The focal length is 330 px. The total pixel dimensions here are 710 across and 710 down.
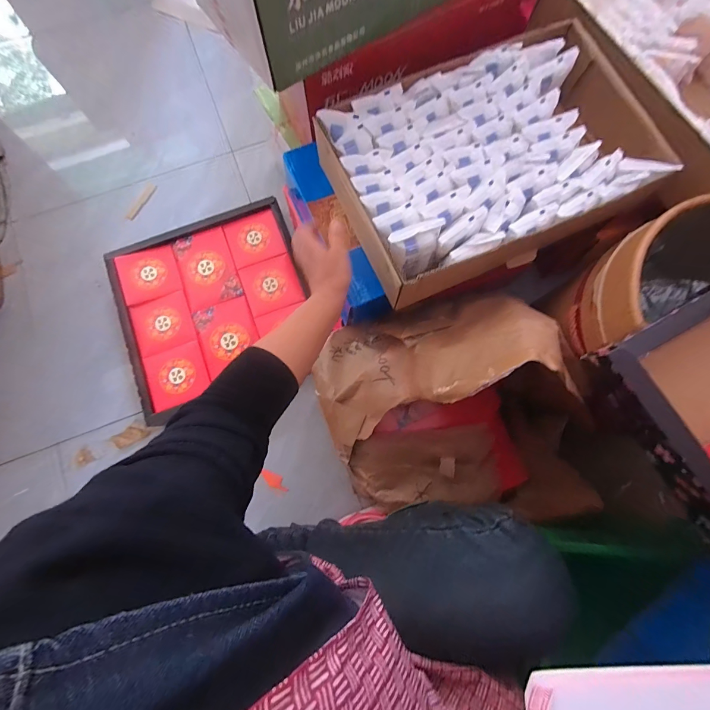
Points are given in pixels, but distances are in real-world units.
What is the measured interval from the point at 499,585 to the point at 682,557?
290 millimetres

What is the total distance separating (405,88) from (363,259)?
0.867 ft

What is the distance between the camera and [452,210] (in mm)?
471

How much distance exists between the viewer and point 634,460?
0.492m

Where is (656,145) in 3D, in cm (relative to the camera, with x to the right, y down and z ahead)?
(44.9, -31.1, 49.2)

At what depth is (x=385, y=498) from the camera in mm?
624

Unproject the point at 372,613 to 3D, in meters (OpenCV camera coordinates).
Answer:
(0.011, 0.169, 0.216)

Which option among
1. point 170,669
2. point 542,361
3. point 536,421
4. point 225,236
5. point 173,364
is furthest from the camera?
point 225,236

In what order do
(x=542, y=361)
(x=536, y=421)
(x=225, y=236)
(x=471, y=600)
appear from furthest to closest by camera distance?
(x=225, y=236), (x=536, y=421), (x=542, y=361), (x=471, y=600)

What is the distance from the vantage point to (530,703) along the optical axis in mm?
166

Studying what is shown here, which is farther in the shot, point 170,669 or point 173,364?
point 173,364

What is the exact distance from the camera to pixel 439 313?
0.571 metres

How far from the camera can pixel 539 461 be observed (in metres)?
0.609

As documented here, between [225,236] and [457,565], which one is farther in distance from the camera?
[225,236]

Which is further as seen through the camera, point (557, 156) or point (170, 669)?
point (557, 156)

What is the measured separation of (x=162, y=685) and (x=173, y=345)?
747mm

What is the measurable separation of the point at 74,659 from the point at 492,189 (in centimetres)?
57.8

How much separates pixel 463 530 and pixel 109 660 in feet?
1.156

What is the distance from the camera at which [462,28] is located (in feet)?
1.740

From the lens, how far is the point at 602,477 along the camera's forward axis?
0.529 m

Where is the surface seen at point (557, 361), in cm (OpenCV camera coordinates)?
(24.4, 0.8, 39.9)

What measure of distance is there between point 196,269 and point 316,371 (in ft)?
1.312

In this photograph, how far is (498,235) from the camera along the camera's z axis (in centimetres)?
45.3
